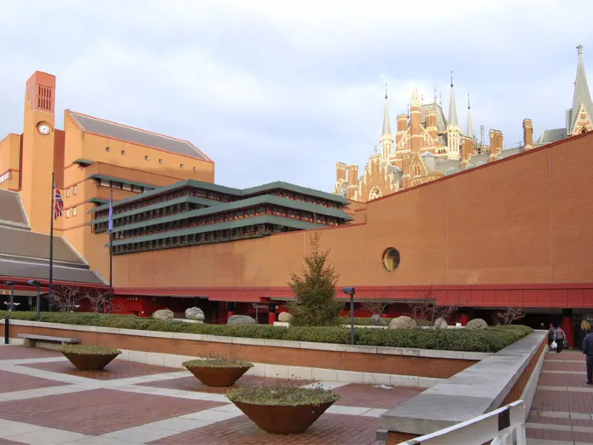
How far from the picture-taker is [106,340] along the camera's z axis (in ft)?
74.3

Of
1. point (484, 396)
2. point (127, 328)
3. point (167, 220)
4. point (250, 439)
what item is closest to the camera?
point (484, 396)

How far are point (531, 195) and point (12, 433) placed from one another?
3172 centimetres

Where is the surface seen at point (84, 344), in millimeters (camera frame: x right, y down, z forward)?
(-8641, 4964, 23255)

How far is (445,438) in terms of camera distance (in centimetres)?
406

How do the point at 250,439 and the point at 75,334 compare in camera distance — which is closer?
the point at 250,439

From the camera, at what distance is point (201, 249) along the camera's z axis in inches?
2390

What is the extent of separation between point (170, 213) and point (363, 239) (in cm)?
3097

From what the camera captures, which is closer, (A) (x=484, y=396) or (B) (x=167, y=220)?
(A) (x=484, y=396)

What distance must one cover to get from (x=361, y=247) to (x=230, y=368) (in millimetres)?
30926

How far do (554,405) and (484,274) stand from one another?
2437 cm

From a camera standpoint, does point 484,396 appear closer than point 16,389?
Yes

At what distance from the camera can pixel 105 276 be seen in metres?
73.2

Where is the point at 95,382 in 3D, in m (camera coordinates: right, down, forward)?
(-5.49, 4.38, 15.66)

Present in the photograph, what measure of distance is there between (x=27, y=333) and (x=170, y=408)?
17.5 m

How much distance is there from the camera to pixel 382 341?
15.5 metres

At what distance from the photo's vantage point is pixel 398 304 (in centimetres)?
4399

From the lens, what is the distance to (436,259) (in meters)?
38.8

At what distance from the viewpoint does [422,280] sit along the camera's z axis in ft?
129

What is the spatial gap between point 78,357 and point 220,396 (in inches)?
249

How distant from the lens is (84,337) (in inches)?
925

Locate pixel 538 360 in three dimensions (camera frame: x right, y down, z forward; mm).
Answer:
(7429, 4222, 17357)

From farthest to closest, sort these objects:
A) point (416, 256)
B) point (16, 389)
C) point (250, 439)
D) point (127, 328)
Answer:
point (416, 256) > point (127, 328) > point (16, 389) > point (250, 439)
